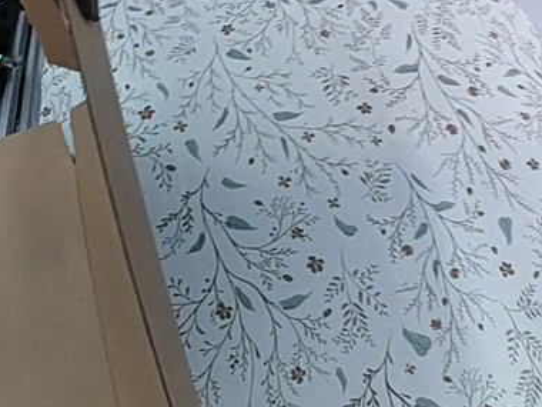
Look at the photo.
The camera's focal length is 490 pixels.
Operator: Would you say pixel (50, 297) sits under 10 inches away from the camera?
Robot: No
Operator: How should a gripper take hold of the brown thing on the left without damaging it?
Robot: Pinch it gently by its thin upright edge, since it looks like cardboard and could crush or bend under a hard squeeze.
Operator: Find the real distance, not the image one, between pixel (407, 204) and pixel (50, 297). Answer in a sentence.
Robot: Pixel (407, 204) and pixel (50, 297) sit about 14.2 inches from each other.
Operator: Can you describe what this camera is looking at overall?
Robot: Most of the view is a pale surface printed with leafy branches, small brownish flowers and blue-grey leaves. On the left is a plain brown object that looks like part of an open cardboard box, with some dark equipment visible in the upper left corner.
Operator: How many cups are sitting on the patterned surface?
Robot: None.
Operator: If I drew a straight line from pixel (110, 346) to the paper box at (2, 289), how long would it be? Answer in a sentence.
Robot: The actual distance between pixel (110, 346) and the paper box at (2, 289) is close to 5.0 inches.
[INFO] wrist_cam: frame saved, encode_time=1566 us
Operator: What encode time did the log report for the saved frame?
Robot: The log reported an encode time of 1566 us.
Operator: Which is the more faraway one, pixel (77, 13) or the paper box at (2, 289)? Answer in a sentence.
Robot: In terms of distance to the camera, between pixel (77, 13) and the paper box at (2, 289) the larger belongs to the paper box at (2, 289).
